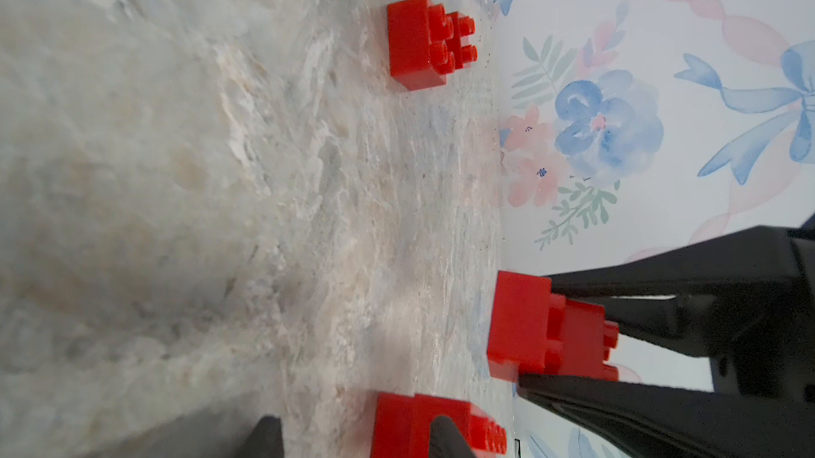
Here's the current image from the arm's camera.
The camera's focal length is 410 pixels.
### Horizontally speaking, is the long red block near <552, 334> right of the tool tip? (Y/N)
Y.

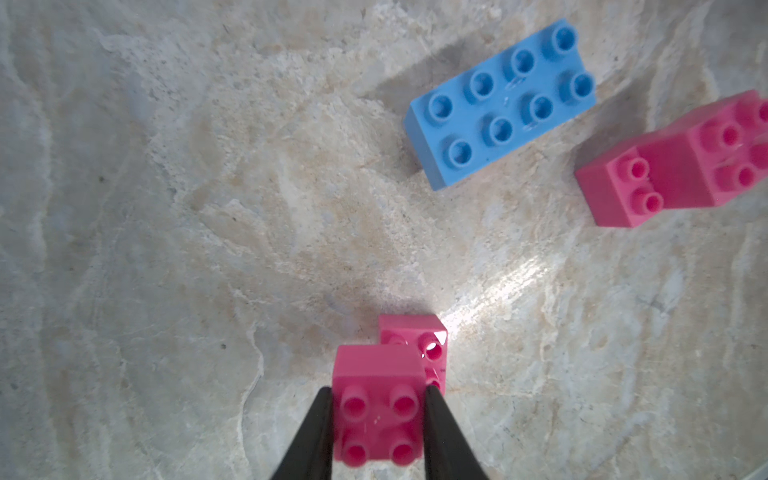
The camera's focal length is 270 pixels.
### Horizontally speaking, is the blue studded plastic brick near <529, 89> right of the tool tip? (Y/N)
Y.

